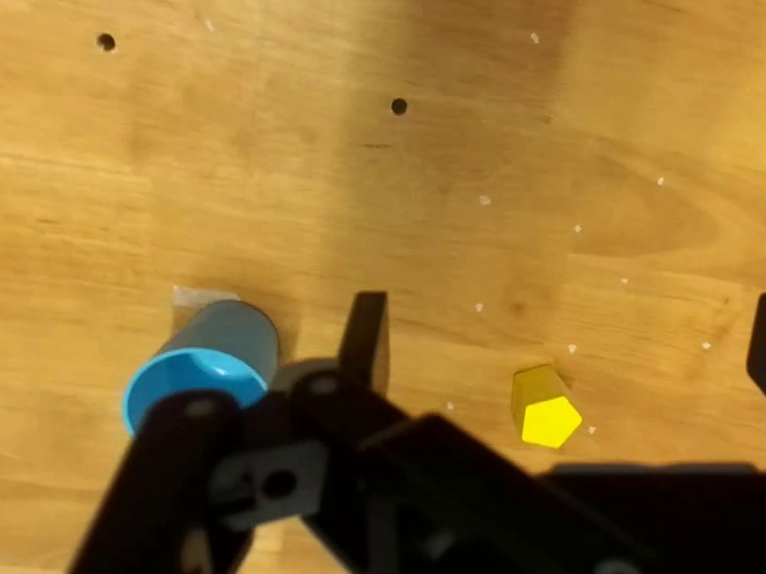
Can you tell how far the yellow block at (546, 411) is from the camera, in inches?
18 in
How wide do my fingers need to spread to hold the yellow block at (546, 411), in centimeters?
4 cm
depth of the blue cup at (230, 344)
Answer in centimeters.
37 cm
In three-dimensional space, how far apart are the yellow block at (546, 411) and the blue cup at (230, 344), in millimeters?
207 mm
